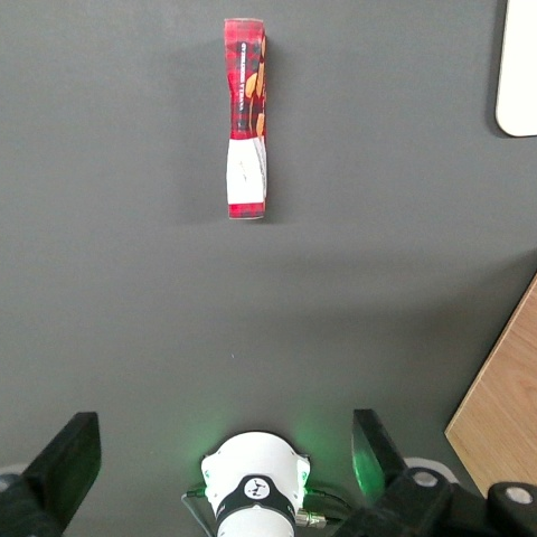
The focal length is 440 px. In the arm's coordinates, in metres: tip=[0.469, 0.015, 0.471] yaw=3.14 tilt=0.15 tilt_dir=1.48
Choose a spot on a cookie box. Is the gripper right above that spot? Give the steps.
Cookie box: at (246, 134)
Spot straight below the gripper: (248, 206)
Offset right in the image ≈ 0.002 m
Offset up in the image ≈ 0.098 m
Image right, in the arm's axes = (cos(yaw), sin(yaw)) = (cos(3.14), sin(3.14)) = (-1.000, 0.002)
Image up, in the arm's axes = (-sin(yaw), cos(yaw)) = (-0.002, -1.000)
Move = offset right × image right + offset up × image up = 0.002 × (-1.000, 0.002) + 0.098 × (-0.002, -1.000) = (-0.002, -0.098) m
Goal = tip + move = (0.469, 0.015) + (-0.002, -0.098) = (0.467, -0.083) m
Distance to move = √((-0.002)² + (-0.098)²) = 0.098 m
Lined up (within 0.02 m)? 0.098 ≥ 0.02, so no
